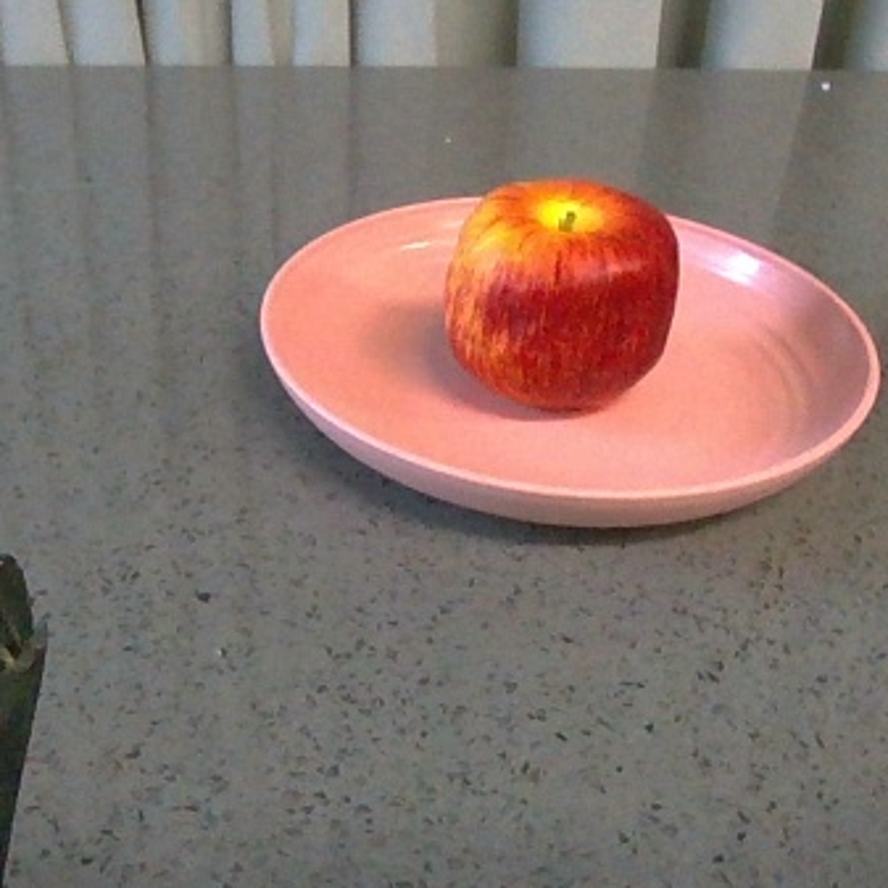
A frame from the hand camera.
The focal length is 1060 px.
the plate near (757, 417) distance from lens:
13.0 in
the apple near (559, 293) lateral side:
Right
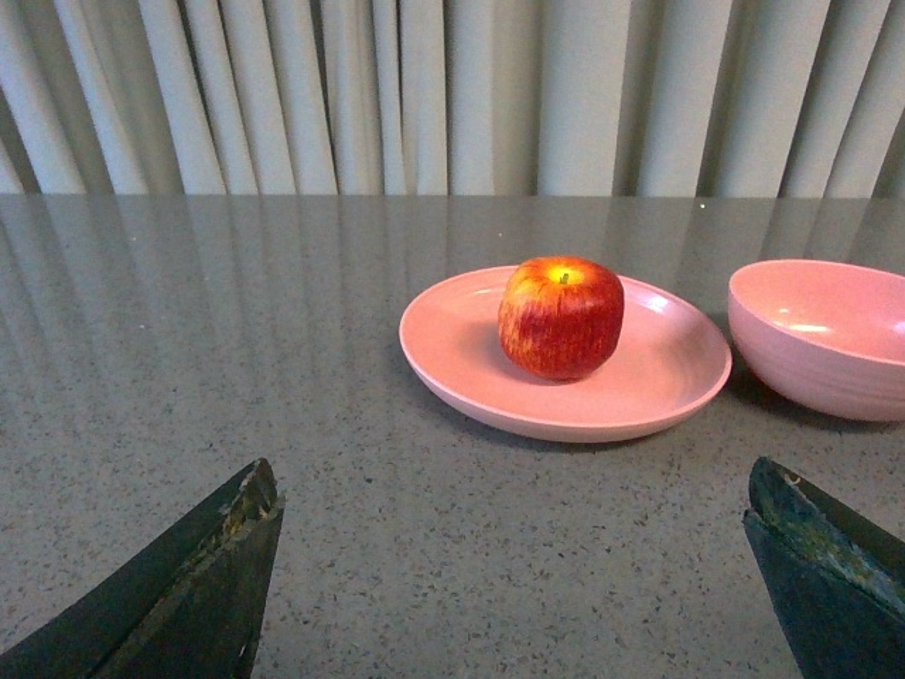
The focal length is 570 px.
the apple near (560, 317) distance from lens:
11.6 in
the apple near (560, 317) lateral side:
Right
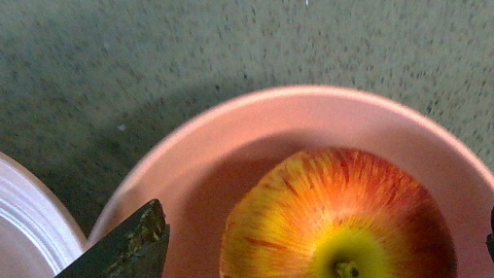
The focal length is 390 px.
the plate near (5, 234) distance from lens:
5.6 in
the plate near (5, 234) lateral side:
Left
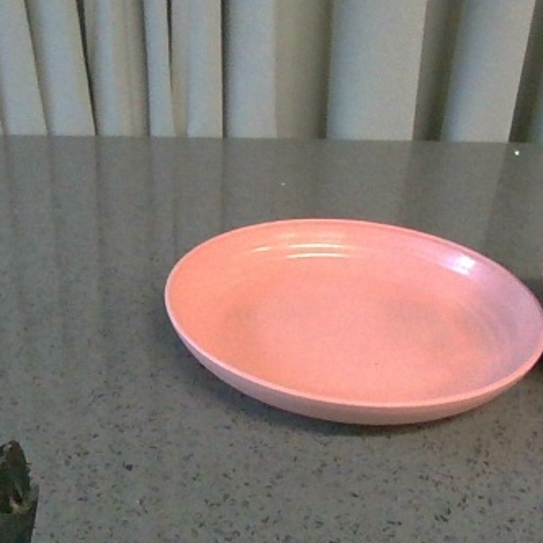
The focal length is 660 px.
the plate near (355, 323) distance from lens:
14.3 in
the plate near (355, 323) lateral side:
Right
